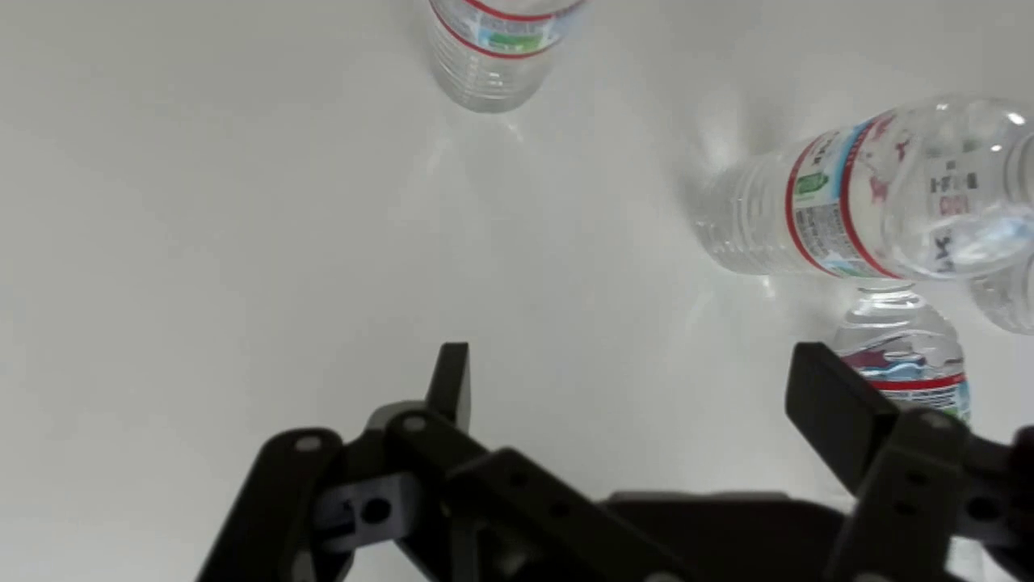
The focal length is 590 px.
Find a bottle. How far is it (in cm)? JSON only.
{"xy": [892, 199], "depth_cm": 19.6}
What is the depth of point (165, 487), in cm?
32.1
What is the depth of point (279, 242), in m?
0.32
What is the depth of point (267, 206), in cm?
31.6
